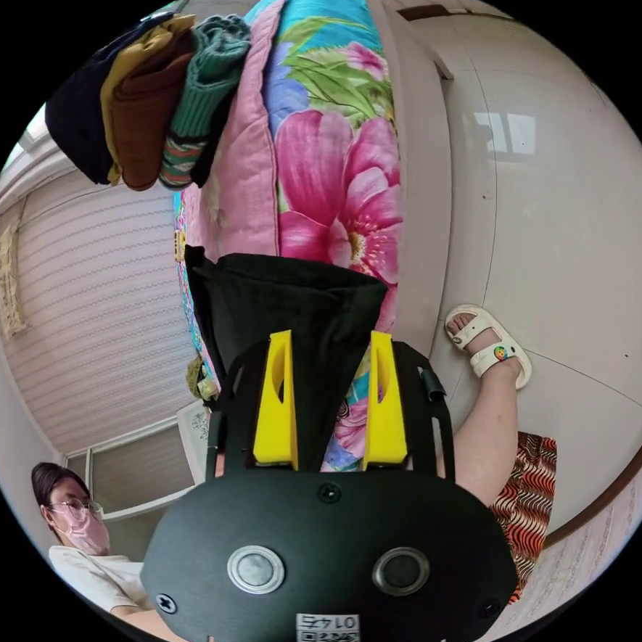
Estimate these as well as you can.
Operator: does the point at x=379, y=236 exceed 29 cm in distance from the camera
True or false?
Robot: false
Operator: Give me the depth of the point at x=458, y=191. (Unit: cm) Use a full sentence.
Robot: The camera is separated from the point at x=458, y=191 by 44.1 cm.
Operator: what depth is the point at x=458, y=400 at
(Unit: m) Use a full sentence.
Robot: The point at x=458, y=400 has a depth from the camera of 0.584 m.
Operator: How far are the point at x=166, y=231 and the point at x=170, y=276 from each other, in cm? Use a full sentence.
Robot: The segment joining the point at x=166, y=231 and the point at x=170, y=276 has a length of 41.0 cm.
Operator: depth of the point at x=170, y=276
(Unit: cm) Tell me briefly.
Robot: The point at x=170, y=276 is at a depth of 157.2 cm.
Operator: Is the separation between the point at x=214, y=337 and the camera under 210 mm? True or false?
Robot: false
